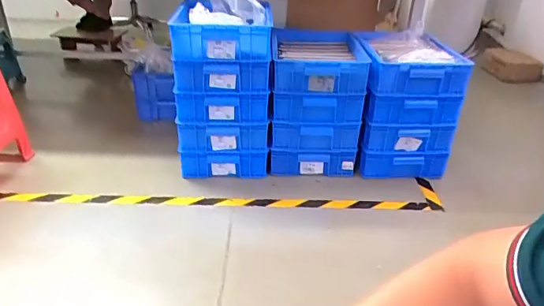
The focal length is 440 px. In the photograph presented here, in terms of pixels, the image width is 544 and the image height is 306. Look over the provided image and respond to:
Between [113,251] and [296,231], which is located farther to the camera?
[296,231]

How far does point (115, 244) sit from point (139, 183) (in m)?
0.340

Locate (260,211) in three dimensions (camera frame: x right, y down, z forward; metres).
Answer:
(-0.034, 0.175, 1.299)

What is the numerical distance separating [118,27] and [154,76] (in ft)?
2.555

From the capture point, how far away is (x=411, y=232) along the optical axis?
4.133ft

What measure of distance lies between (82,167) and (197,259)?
0.568 meters

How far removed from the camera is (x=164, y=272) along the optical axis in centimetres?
103.5

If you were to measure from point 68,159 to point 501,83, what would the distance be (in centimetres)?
220.9

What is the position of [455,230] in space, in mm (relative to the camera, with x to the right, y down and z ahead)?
(531, 225, 1266)

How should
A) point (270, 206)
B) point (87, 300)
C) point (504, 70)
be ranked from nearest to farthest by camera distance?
point (87, 300), point (270, 206), point (504, 70)

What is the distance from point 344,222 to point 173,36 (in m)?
0.702

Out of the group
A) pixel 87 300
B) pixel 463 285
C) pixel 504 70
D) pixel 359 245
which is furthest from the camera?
pixel 504 70

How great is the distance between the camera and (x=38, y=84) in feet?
6.284

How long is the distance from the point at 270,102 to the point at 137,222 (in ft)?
1.672

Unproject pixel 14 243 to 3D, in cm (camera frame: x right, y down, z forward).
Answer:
(-60.8, 21.3, 103.2)

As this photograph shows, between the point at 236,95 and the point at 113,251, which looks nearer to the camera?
the point at 113,251

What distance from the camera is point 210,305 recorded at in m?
1.012

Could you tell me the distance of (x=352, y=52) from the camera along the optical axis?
144.0cm

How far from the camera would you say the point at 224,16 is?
120.2cm

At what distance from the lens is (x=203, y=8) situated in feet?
3.976

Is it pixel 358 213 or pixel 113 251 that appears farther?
pixel 358 213

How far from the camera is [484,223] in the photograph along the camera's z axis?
52.04 inches

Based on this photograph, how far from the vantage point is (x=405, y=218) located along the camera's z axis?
131.7 cm
